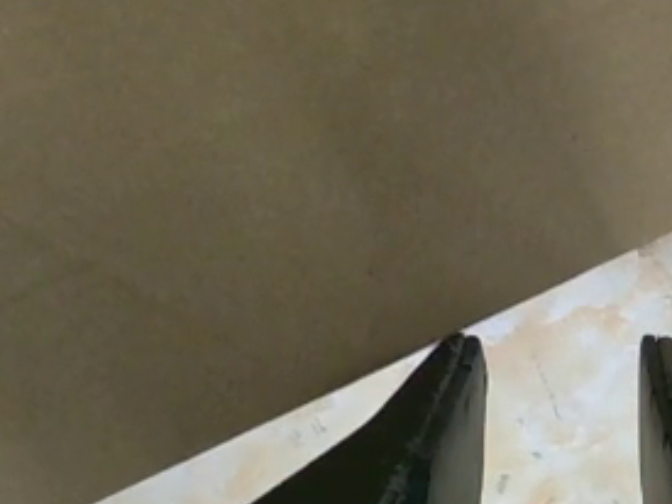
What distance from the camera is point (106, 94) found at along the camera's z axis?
0.138 meters

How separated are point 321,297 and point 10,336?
39mm

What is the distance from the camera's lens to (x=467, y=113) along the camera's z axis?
0.135 meters

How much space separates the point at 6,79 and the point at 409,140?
0.160ft

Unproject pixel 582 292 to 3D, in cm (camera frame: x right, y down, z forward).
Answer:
(7.7, 1.3, 32.1)

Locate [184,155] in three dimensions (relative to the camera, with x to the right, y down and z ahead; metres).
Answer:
(-0.018, -0.012, 0.139)

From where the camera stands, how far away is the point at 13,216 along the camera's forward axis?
14.2 cm

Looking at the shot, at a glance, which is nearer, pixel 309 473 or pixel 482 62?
pixel 309 473

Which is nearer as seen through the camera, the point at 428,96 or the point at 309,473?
the point at 309,473

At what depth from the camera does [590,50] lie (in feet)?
0.432

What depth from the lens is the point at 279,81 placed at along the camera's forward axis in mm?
136

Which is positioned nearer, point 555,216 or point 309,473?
point 309,473

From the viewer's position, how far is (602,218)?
13.7cm

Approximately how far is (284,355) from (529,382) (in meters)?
0.192

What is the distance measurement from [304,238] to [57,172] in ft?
0.102

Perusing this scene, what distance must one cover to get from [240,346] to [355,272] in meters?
0.018

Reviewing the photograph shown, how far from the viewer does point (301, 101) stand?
13.7 centimetres

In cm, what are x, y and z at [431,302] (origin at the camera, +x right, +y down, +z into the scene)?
(1.3, 0.7, 14.2)

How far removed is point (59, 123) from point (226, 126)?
20 mm

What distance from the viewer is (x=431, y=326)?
142 mm

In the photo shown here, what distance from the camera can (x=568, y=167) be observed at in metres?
0.136
